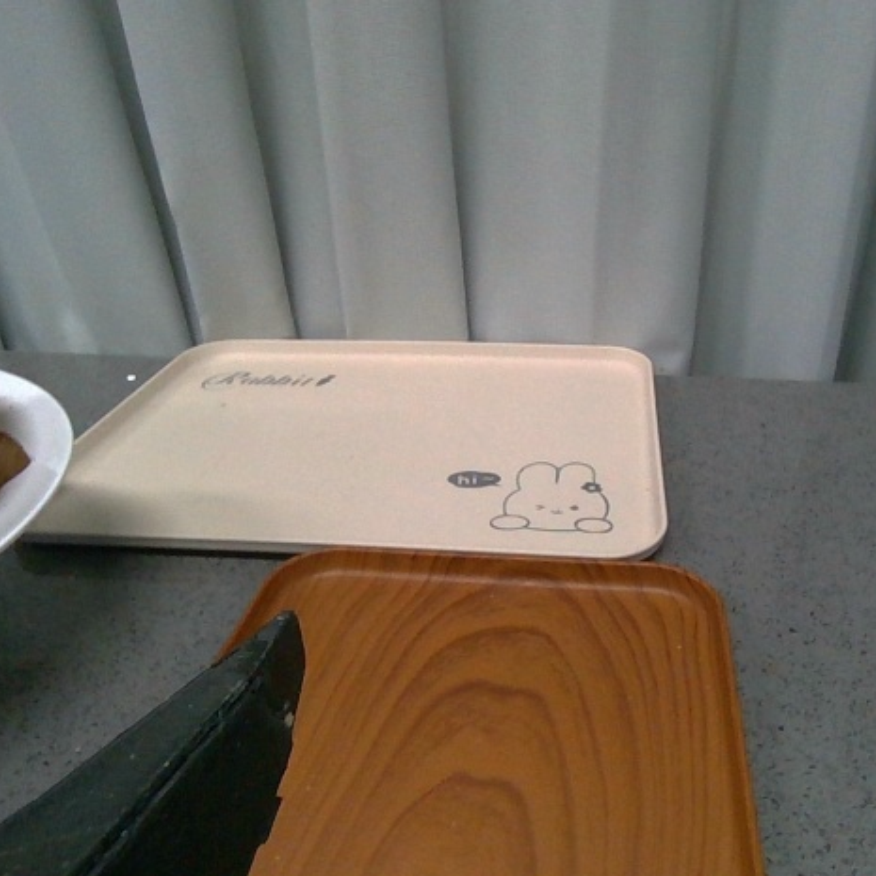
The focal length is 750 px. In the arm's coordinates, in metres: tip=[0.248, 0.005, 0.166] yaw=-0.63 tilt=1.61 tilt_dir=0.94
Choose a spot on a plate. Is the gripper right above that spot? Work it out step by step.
Plate: at (21, 409)
Where the gripper would land: below the image
Offset right in the image ≈ -0.259 m
Offset up in the image ≈ 0.252 m
Image right, in the arm's axes = (cos(yaw), sin(yaw)) = (cos(-0.63), sin(-0.63)) = (0.808, -0.589)
Image up, in the arm's axes = (-sin(yaw), cos(yaw)) = (0.589, 0.808)
Move = offset right × image right + offset up × image up = -0.259 × (0.808, -0.589) + 0.252 × (0.589, 0.808) = (-0.061, 0.356) m
New position = tip + move = (0.248, 0.005) + (-0.061, 0.356) = (0.187, 0.361) m
Length of the move = √((-0.061)² + 0.356²) = 0.361 m
Lined up (within 0.02 m)? 0.361 ≥ 0.02, so no
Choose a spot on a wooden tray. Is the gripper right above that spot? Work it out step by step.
Wooden tray: at (520, 733)
Where the gripper would land: below the image
Offset right in the image ≈ -0.020 m
Offset up in the image ≈ 0.143 m
Image right, in the arm's axes = (cos(yaw), sin(yaw)) = (cos(-0.63), sin(-0.63)) = (0.808, -0.589)
Image up, in the arm's axes = (-sin(yaw), cos(yaw)) = (0.589, 0.808)
Move = offset right × image right + offset up × image up = -0.020 × (0.808, -0.589) + 0.143 × (0.589, 0.808) = (0.068, 0.127) m
New position = tip + move = (0.248, 0.005) + (0.068, 0.127) = (0.316, 0.132) m
Length of the move = √(0.068² + 0.127²) = 0.144 m
Lined up (within 0.02 m)? 0.144 ≥ 0.02, so no
